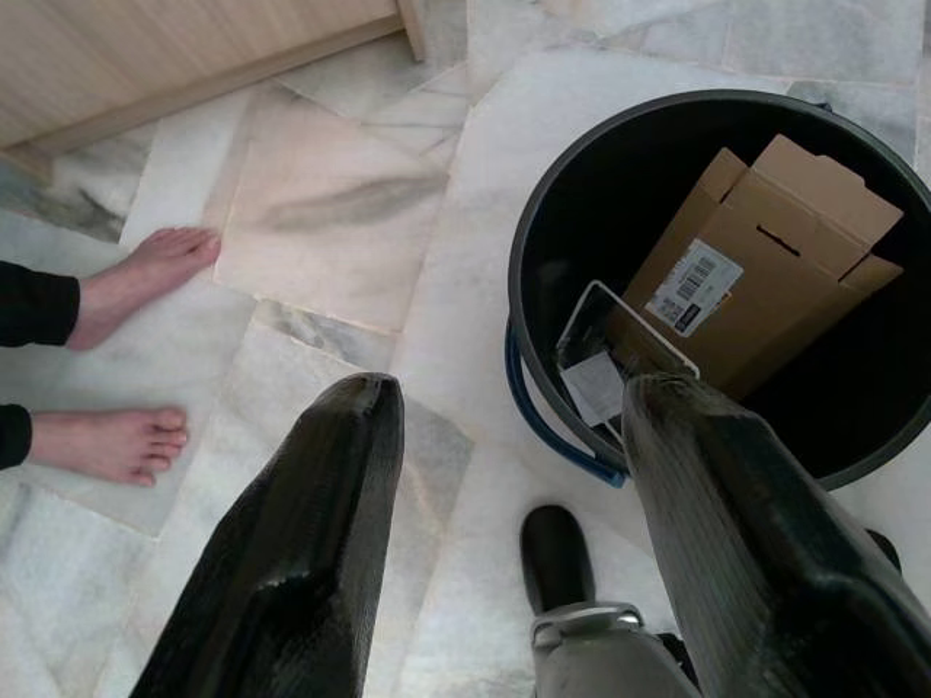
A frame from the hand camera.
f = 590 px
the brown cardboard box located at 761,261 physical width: 214 mm.
